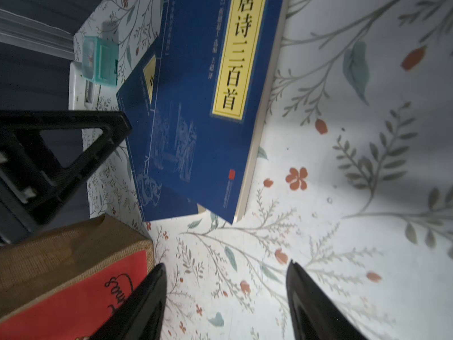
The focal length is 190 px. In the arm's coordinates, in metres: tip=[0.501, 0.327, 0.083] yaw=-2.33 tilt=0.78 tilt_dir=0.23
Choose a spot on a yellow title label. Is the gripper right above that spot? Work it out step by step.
Yellow title label: pixel (233, 50)
Where the gripper would land: (286, 233)
Offset right in the image: about -0.038 m
Offset up in the image: about 0.130 m
Image right, in the arm's axes = (cos(yaw), sin(yaw)) = (cos(-2.33), sin(-2.33)) = (-0.688, -0.725)
Image up, in the arm's axes = (-sin(yaw), cos(yaw)) = (0.725, -0.688)
Move = offset right * image right + offset up * image up = -0.038 * (-0.688, -0.725) + 0.130 * (0.725, -0.688) = (0.120, -0.062) m
Target = tip + move = (0.501, 0.327) + (0.120, -0.062) = (0.621, 0.265) m
Length of the move = sqrt(0.120^2 + (-0.062)^2) = 0.135 m
Lined up (within 0.02 m)? 0.135 >= 0.02, so no
